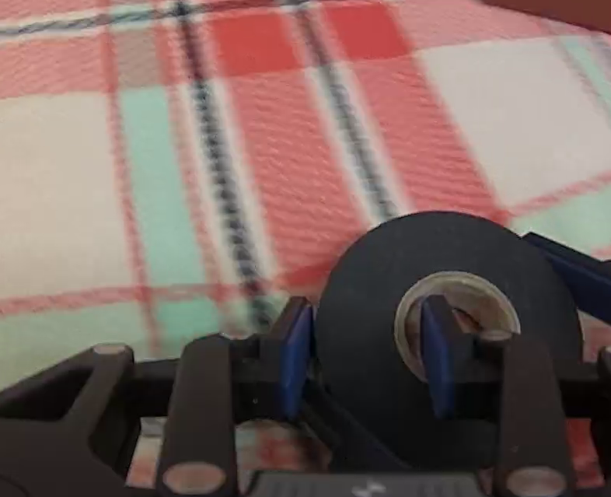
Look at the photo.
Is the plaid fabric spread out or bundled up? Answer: The plaid fabric is spread out.
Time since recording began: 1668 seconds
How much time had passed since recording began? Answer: 1668 seconds had passed since recording began.
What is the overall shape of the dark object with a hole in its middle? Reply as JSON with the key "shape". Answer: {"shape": "ring"}
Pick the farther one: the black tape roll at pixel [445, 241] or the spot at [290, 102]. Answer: the spot at [290, 102]
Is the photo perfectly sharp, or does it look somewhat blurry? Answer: The photo looks somewhat blurry.
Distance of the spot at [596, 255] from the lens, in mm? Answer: 194mm
